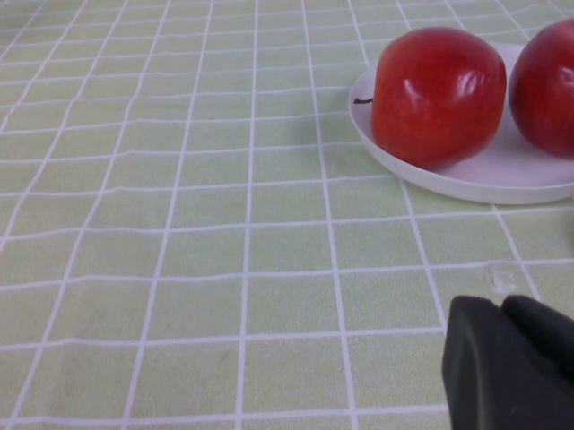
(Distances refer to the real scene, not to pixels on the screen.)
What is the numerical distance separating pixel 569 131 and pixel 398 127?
4.00 inches

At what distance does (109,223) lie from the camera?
1.081 ft

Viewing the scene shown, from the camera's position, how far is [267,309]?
0.27m

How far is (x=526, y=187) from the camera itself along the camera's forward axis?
303mm

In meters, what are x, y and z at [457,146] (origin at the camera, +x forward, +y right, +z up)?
(0.306, 0.098, 0.043)

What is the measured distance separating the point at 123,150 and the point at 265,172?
0.352 ft

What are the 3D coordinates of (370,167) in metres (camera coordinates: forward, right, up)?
(0.354, 0.057, 0.036)

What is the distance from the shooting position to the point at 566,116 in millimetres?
312

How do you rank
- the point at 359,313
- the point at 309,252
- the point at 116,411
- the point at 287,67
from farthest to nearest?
the point at 287,67, the point at 309,252, the point at 359,313, the point at 116,411

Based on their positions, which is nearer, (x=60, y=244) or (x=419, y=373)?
(x=419, y=373)

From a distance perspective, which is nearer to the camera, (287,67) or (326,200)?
(326,200)

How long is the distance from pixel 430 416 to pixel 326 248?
10.6cm

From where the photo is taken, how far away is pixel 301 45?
49.4 centimetres

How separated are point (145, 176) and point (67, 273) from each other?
89 mm

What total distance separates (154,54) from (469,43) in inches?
11.91

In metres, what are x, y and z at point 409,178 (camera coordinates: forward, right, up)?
(0.328, 0.076, 0.026)

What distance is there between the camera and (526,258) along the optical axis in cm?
28.8

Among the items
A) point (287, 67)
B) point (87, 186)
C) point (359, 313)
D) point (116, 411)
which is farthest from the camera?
point (287, 67)

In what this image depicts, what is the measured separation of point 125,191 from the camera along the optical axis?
13.87 inches

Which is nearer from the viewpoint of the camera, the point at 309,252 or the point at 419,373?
the point at 419,373

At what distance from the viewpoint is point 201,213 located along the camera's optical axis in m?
0.33

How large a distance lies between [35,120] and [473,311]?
407mm

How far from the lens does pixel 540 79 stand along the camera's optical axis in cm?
31.5
